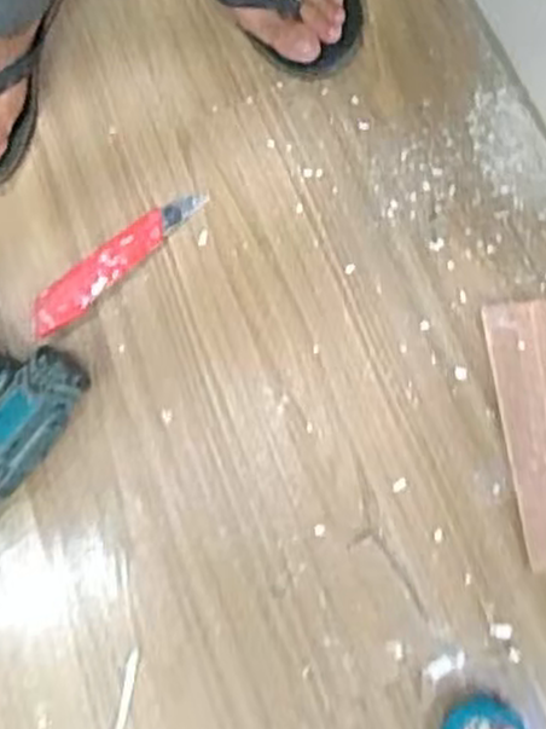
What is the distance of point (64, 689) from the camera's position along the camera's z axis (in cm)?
72.2

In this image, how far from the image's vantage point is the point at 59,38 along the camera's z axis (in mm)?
813

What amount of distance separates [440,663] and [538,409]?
19.0 cm

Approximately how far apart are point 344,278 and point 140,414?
0.630 feet

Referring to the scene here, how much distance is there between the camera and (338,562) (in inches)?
28.60

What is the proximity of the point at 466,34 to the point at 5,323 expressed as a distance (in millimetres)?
462

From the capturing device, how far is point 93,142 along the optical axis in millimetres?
796

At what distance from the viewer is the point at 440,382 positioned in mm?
741

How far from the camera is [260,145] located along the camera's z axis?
782 mm

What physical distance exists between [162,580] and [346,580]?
0.134m

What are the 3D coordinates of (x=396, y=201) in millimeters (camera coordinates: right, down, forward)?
(102, -135, 768)

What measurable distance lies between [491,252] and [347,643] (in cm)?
31.0

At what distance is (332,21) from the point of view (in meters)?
0.769

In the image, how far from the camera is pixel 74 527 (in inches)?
29.21

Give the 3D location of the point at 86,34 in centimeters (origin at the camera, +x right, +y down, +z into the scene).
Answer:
(-17.0, -29.8, 81.6)

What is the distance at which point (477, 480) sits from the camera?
2.383 ft

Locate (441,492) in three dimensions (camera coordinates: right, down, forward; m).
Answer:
(0.125, 0.090, 0.729)
